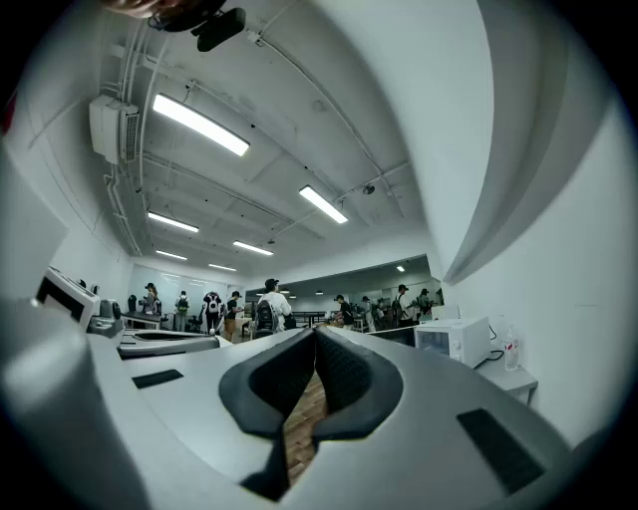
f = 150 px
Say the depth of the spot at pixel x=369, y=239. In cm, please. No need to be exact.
approx. 374 centimetres
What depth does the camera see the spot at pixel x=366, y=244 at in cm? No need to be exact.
approx. 376 centimetres
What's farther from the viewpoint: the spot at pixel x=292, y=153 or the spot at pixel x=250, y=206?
the spot at pixel x=250, y=206
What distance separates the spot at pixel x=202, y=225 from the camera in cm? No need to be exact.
approx. 425 centimetres
